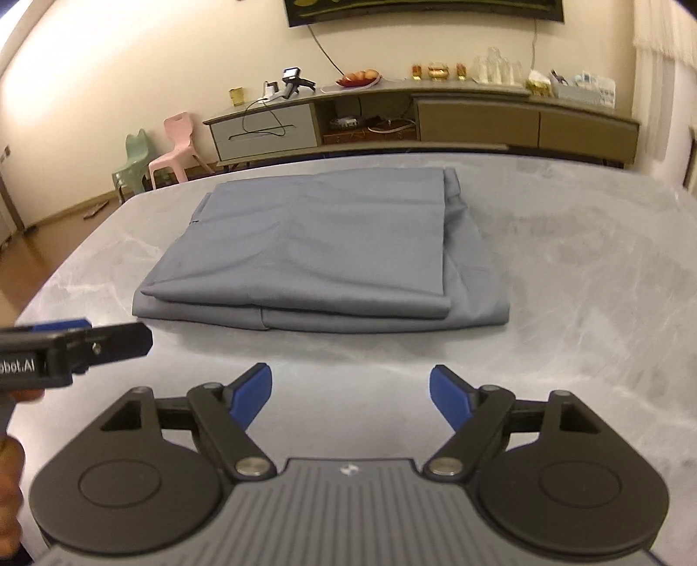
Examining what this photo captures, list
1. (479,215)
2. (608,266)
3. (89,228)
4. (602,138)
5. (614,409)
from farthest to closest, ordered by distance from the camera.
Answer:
1. (89,228)
2. (602,138)
3. (479,215)
4. (608,266)
5. (614,409)

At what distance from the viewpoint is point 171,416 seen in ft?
0.242

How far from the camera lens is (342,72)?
149.5cm

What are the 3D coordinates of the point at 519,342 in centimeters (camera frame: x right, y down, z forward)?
(12.9, 3.3, 22.5)

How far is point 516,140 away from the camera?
124.9 cm

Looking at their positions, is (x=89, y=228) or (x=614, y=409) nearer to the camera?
(x=614, y=409)

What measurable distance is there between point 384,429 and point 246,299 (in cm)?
15.3

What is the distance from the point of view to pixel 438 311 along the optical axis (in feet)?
0.758

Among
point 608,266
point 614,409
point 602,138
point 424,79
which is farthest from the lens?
point 424,79

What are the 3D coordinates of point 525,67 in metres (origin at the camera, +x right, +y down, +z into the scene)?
(0.943, -1.256, 1.240)

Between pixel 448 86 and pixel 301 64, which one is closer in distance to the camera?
pixel 448 86

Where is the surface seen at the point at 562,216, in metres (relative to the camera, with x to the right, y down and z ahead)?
(0.261, -0.103, 0.333)

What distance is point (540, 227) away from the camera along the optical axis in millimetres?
323

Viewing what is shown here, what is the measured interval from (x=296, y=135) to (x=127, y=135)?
1661 mm

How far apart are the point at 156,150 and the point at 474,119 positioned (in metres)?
2.252

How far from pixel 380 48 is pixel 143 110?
1.760 metres

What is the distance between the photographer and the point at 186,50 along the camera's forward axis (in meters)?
1.435

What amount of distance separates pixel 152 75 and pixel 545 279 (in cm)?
256.6

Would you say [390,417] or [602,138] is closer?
[390,417]

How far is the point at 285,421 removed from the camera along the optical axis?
0.692ft

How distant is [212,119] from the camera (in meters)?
1.483

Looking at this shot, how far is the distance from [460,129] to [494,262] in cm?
129.3

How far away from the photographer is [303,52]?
143.1cm
